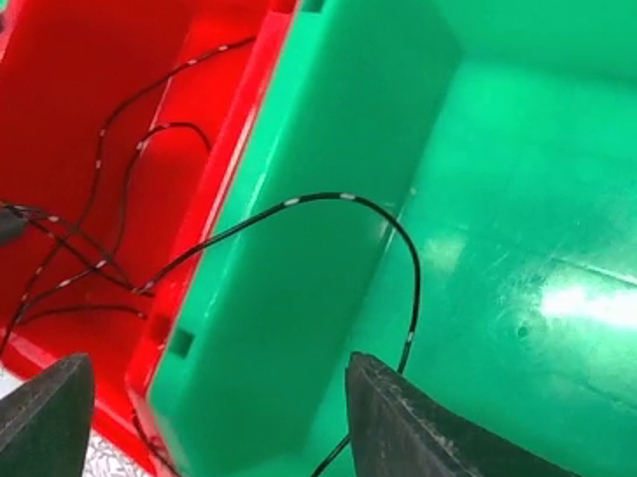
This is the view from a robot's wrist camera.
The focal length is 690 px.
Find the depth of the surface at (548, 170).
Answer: 8.4 inches
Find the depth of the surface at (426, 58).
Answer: 8.3 inches
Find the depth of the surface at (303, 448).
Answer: 8.6 inches
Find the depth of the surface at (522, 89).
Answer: 8.7 inches
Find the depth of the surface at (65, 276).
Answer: 10.7 inches
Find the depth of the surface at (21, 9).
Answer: 8.9 inches
